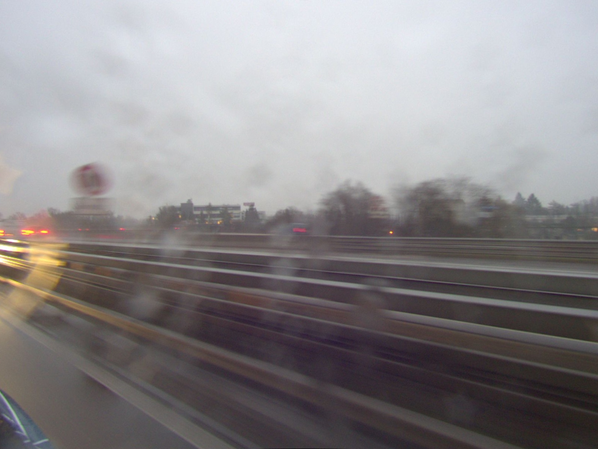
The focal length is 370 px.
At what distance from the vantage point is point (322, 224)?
145ft

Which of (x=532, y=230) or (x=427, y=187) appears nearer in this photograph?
(x=427, y=187)

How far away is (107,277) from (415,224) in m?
30.7

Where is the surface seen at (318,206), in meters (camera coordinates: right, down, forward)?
(2.99, -2.57, 54.67)

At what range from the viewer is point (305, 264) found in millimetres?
5065

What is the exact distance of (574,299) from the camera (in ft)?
11.1

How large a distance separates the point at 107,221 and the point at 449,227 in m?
32.6

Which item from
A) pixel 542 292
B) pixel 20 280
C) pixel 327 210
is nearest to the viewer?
pixel 542 292

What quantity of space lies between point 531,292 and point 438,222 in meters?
34.2

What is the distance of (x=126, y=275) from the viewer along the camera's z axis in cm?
917

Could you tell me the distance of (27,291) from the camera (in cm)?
887

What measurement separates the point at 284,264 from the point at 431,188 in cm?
3103

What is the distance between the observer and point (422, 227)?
34.9 meters

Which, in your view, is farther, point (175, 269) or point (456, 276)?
point (175, 269)

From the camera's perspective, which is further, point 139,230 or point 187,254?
point 139,230

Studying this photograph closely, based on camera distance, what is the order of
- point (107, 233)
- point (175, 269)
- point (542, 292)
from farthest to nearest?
point (107, 233), point (175, 269), point (542, 292)

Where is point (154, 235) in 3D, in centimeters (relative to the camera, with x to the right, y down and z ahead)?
(-353, 26, 921)

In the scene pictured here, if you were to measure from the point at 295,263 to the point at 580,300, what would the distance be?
3.22m

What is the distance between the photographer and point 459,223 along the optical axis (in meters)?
38.7

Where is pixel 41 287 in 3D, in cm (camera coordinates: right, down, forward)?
(-599, 143, 883)

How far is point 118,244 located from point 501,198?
29710 millimetres

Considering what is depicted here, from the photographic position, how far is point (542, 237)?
14334 mm

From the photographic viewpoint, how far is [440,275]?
386 cm
